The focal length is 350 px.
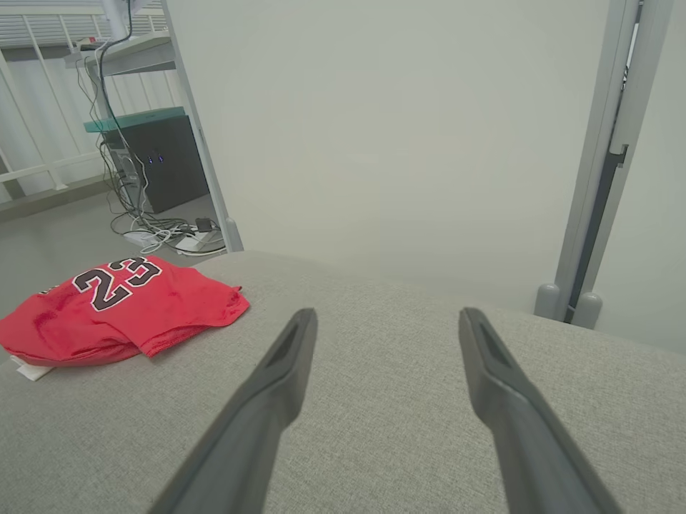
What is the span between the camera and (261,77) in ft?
2.86

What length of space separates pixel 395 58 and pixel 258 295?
495 millimetres

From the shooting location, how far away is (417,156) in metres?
0.71

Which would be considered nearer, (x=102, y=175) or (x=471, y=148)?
(x=471, y=148)

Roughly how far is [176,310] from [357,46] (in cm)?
57.9

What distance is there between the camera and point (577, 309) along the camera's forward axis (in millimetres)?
619

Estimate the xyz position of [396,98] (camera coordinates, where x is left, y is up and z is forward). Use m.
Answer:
(-0.104, 0.301, 0.690)

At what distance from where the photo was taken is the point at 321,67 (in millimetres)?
764

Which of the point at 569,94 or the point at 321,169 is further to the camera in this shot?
the point at 321,169

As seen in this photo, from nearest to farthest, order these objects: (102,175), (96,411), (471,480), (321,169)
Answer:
(471,480) < (96,411) < (321,169) < (102,175)

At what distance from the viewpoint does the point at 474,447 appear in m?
0.24

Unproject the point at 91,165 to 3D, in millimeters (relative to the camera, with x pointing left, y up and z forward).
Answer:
(1908, 685, 2919)

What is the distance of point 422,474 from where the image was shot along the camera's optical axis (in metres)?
0.23

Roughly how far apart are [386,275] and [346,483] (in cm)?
67.5

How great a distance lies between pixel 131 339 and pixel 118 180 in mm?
2149

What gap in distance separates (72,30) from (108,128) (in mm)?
1382

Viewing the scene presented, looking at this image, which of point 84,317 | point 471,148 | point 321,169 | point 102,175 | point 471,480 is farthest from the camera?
point 102,175

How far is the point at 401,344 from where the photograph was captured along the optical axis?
0.35m

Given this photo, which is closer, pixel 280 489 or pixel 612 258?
pixel 280 489

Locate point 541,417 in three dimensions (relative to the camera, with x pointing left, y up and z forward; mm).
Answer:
(-39, -32, 64)

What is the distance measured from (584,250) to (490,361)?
0.65 metres

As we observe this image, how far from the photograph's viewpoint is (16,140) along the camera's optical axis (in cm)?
255.4

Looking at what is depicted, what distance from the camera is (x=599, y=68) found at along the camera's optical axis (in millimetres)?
479
